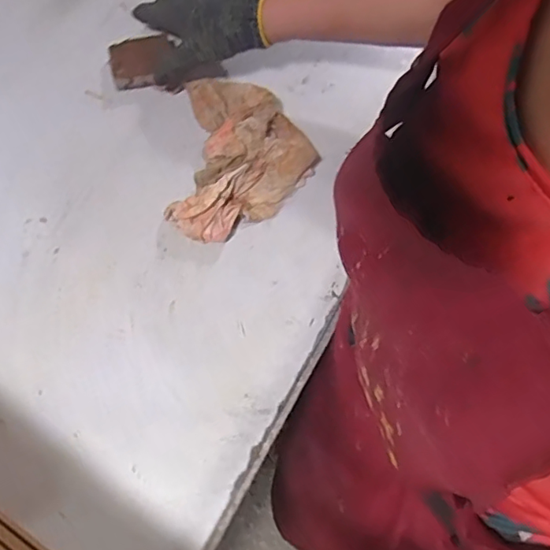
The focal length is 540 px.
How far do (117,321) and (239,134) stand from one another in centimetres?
22.0

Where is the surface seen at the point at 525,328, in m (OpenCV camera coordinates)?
(0.088, 0.019, 0.198)

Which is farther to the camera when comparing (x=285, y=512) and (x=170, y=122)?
(x=285, y=512)

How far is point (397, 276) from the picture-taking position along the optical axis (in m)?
0.258

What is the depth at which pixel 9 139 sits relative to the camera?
0.573 meters

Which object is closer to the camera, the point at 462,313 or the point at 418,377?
the point at 462,313

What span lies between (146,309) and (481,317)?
0.374 metres

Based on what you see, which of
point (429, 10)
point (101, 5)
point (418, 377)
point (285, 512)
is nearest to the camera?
point (418, 377)

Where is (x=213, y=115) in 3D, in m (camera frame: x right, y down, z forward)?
(-0.067, -0.175, 0.592)

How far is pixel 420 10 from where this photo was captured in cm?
49.1

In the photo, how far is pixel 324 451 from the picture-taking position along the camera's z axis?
56.1 centimetres

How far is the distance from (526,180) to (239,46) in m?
0.396

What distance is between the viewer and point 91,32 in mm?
622

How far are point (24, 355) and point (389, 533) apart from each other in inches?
14.47

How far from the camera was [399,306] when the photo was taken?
0.261 metres

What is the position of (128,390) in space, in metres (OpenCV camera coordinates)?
(-0.136, 0.107, 0.501)

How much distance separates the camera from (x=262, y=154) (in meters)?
0.533

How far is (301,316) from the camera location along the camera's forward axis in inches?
21.32

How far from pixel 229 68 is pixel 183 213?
196mm

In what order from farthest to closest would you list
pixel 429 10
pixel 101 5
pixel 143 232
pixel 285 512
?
pixel 285 512, pixel 101 5, pixel 143 232, pixel 429 10

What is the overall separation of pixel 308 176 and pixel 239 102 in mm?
115

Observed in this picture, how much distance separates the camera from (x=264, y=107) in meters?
0.567

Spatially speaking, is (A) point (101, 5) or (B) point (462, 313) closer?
(B) point (462, 313)
